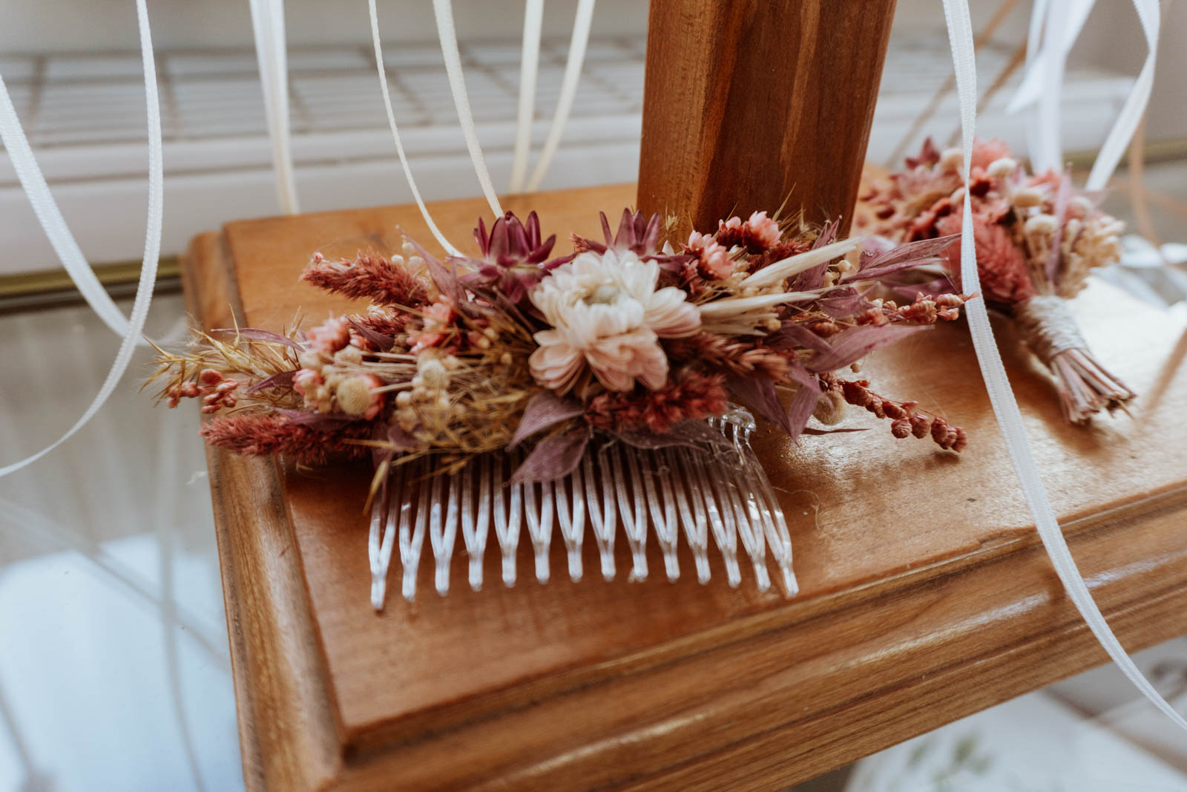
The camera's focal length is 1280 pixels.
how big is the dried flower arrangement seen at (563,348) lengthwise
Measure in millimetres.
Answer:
That's around 153 mm.
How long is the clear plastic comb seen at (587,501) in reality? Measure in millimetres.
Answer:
It comes to about 77 mm.
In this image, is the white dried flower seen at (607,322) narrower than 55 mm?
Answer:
yes
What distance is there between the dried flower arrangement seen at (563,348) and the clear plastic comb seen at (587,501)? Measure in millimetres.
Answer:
It comes to 33 mm.
